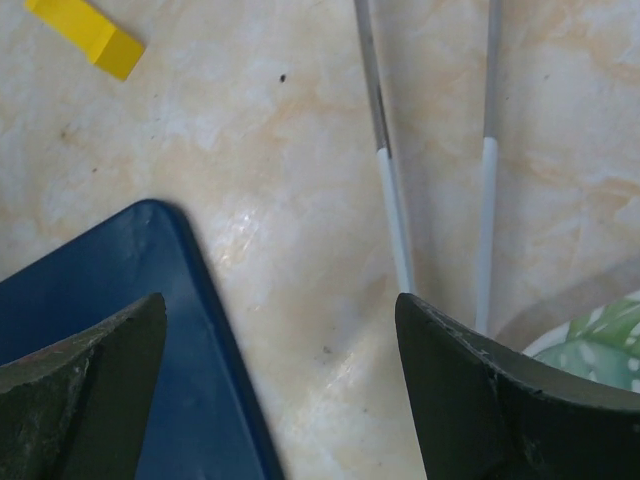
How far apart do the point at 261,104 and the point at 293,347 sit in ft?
0.422

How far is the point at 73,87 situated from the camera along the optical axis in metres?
0.269

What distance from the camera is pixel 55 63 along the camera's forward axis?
27.5cm

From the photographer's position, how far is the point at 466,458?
3.64 inches

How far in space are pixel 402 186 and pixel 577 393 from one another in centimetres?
14.5

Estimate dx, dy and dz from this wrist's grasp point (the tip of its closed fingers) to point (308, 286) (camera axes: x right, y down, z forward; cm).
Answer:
(0.7, 0.2, 6.8)

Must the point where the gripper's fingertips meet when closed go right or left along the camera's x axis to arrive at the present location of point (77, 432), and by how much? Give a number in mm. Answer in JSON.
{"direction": "left", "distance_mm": 34}

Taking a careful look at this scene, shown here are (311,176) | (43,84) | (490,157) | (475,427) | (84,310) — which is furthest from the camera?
(43,84)

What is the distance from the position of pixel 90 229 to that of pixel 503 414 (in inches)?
9.39

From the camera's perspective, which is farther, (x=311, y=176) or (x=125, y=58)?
(x=125, y=58)

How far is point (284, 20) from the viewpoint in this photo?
9.09 inches

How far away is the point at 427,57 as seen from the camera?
0.685 ft

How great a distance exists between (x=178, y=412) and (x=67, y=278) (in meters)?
0.105

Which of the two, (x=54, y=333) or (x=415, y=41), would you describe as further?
(x=54, y=333)

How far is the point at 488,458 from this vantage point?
0.271 feet

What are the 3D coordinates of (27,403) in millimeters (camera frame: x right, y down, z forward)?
(-47, 26, 65)

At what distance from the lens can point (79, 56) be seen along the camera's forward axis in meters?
0.269

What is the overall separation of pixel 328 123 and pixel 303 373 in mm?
126

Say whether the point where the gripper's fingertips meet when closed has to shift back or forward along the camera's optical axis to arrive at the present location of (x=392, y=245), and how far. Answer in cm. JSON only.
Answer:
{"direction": "forward", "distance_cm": 5.8}

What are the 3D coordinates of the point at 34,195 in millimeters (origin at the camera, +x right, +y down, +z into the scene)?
(-188, -29, 271)

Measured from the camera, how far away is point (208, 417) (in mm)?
215

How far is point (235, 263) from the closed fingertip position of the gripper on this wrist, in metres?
0.086

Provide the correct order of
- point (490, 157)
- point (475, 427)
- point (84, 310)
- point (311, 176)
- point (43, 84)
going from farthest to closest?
1. point (43, 84)
2. point (84, 310)
3. point (311, 176)
4. point (490, 157)
5. point (475, 427)

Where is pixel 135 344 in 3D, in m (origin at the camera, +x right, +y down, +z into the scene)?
(-0.049, 0.028, 0.112)

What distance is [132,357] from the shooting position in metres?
0.110

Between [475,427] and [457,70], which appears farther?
[457,70]

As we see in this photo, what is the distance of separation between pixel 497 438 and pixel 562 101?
0.539 ft
